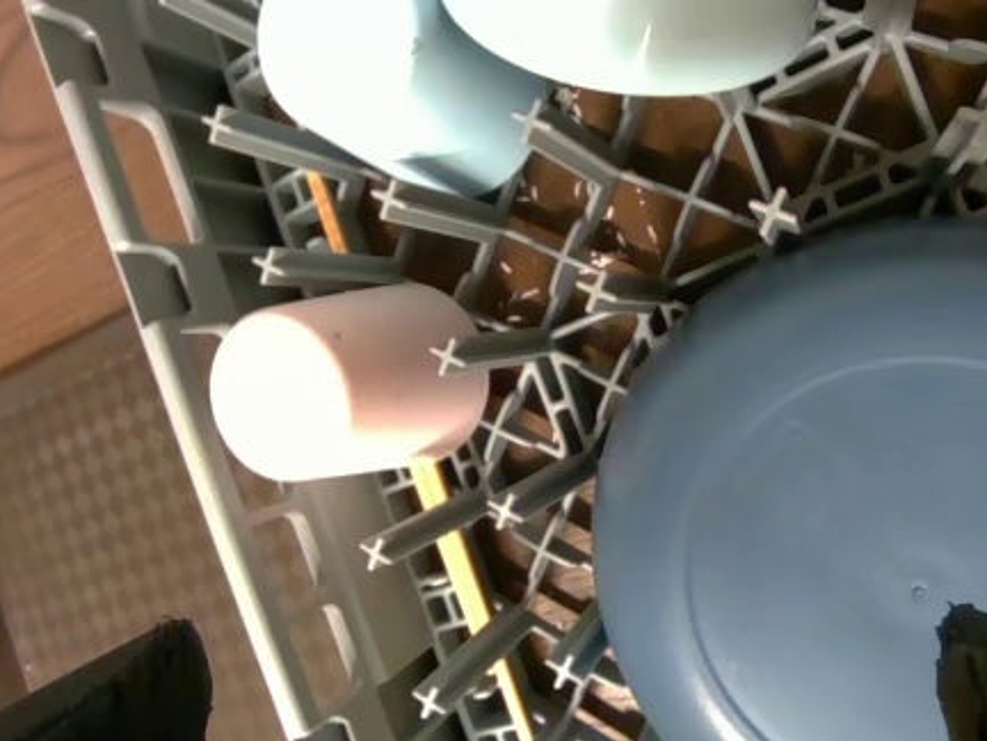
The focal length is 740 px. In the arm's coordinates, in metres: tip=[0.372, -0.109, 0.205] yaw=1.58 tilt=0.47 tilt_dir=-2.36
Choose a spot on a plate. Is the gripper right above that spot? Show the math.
Plate: at (908, 527)
Where the gripper would land: (700, 500)
Error right in the picture ≈ 0.051 m
Error up in the picture ≈ -0.001 m
Picture right, in the arm's axes = (cos(yaw), sin(yaw)) = (cos(1.58), sin(1.58)) = (-0.009, 1.000)
Picture up, in the arm's axes = (-sin(yaw), cos(yaw)) = (-1.000, -0.009)
Move = error right × picture right + error up × picture up = 0.051 × (-0.009, 1.000) + (-0.001) × (-1.000, -0.009) = (0.001, 0.051) m
Goal = tip + move = (0.372, -0.109) + (0.001, 0.051) = (0.373, -0.058) m
Length of the move = √(0.001² + 0.051²) = 0.051 m
Lined up (within 0.02 m)? 0.051 ≥ 0.02, so no
